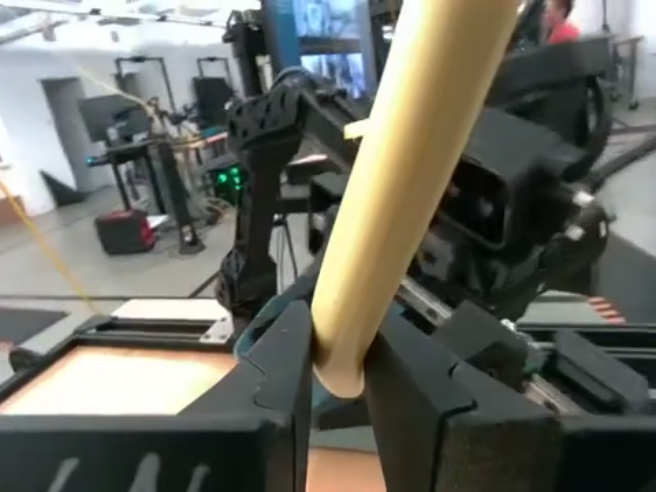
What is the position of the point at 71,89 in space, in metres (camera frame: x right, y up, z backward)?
(-3.226, 1.971, -5.370)

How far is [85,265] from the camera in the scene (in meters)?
3.96

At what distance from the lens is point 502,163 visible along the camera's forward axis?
0.19 meters

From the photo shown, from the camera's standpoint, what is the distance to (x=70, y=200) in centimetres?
557.2

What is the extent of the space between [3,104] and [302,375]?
259.70 inches

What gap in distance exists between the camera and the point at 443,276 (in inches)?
9.01

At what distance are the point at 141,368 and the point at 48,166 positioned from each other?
5.84 m

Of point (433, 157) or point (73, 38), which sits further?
point (73, 38)

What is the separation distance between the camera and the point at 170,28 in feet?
17.78

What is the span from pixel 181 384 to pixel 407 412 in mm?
649

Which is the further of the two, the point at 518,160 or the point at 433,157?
the point at 518,160

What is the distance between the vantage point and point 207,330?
0.77m

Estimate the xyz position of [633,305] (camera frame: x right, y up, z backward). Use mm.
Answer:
(1449, -284, -2176)

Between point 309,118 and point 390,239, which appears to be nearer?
point 390,239

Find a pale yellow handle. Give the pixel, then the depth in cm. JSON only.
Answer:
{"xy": [409, 178], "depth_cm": 6.7}

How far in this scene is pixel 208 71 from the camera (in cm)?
559.3

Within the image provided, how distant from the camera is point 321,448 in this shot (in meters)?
0.49
